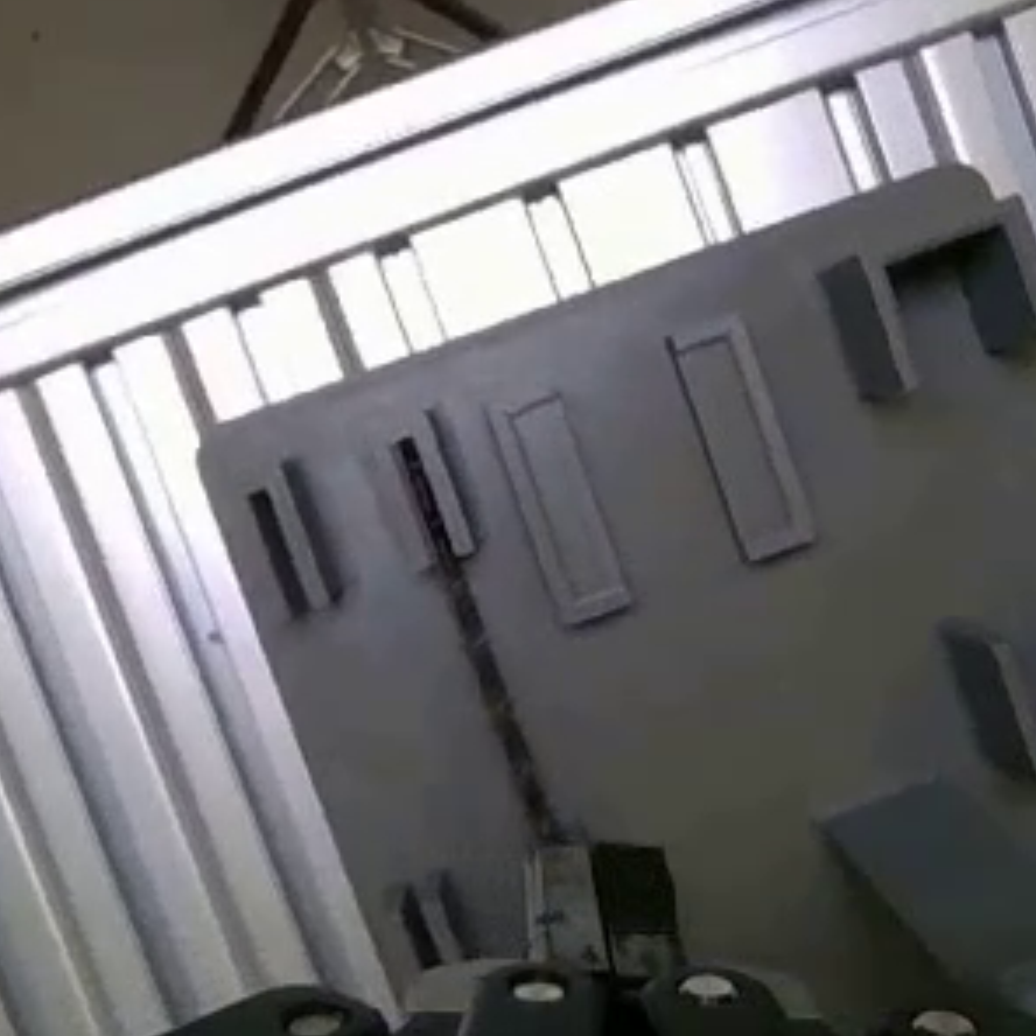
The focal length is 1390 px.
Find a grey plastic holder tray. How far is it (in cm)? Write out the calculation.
Pixel: (771, 523)
Edge pixels: (597, 292), (837, 1012)
Size in the image = sqrt((837 - 597)**2 + (1012 - 292)**2) = 759 px
Real size ~ 19.1 cm
Depth = focal length * real size / size in the image = 1390 * 19.1 / 759 = 35.0 cm
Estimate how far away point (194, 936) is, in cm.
35.7
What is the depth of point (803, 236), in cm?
33.8
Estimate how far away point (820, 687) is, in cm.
34.3
